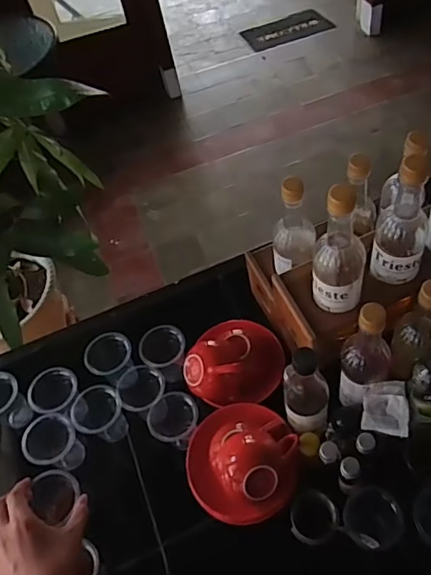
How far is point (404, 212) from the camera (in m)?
0.621
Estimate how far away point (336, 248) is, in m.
0.602
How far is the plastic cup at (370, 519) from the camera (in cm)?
67.8
